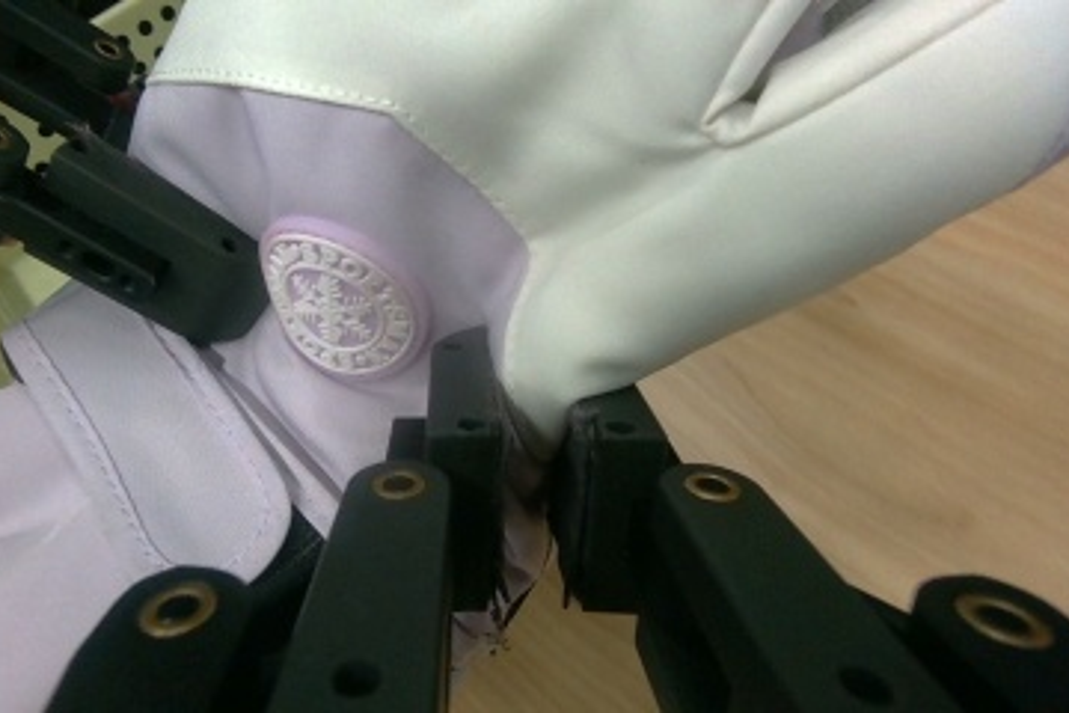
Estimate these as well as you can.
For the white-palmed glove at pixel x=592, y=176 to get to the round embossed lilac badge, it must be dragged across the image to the left.
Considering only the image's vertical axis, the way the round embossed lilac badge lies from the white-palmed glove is down.
